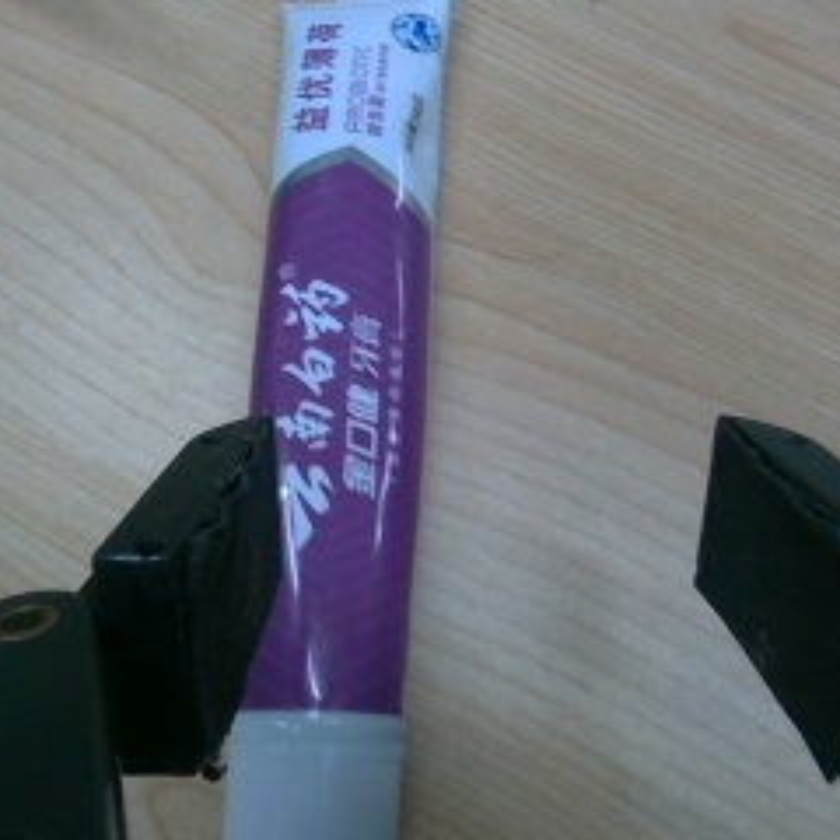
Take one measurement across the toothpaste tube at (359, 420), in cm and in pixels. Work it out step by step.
True size ≈ 2.9 cm
Edge pixels: (269, 415), (422, 425)
Size in pixels = √((422 - 269)² + (425 - 415)²) = 153 px
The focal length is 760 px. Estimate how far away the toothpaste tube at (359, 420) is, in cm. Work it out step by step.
Distance = focal length · true size / size in pixels = 760 · 2.9 / 153 = 14.4 cm
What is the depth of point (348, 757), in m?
0.13
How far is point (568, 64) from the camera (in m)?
0.20
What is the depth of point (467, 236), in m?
0.18
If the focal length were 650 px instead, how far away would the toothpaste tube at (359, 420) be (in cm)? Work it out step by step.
Distance = focal length · true size / size in pixels = 650 · 2.9 / 153 = 12.3 cm
